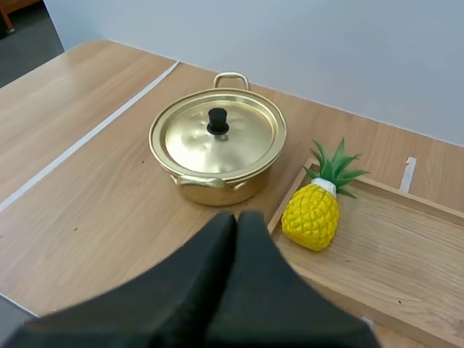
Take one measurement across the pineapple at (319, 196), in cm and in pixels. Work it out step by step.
Actual size ≈ 12.0 cm
Edges: (297, 242), (343, 150)
Apparent size = √((343 - 297)² + (242 - 150)²) = 103 px
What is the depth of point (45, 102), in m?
0.635
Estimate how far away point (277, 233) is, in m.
0.452
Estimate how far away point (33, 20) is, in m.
2.327
